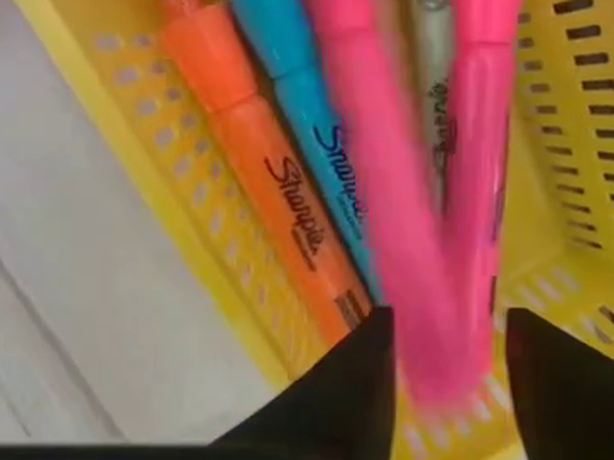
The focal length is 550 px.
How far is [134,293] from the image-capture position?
0.573 feet

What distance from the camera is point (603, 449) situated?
2.38 inches

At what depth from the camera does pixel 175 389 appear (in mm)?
185

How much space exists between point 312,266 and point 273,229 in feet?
0.046

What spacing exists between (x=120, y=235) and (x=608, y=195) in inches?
5.62

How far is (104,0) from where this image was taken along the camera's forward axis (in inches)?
4.65

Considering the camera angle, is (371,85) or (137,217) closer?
(371,85)

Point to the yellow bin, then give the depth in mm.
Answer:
(597, 125), 137 mm

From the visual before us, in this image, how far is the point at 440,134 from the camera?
138 mm

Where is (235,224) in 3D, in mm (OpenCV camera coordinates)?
(-16, -1, 135)

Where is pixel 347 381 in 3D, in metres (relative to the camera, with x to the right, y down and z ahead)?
(0.006, 0.020, 0.074)

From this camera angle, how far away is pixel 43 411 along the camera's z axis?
0.594 feet

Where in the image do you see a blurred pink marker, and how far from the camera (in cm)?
(405, 213), 13.5 cm

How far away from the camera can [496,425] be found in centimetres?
14.5

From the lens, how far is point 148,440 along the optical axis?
0.188 meters

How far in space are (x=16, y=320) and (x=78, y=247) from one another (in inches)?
1.10

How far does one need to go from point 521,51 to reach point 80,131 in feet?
0.407

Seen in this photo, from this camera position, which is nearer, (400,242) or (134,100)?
(134,100)

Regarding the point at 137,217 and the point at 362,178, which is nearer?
the point at 362,178
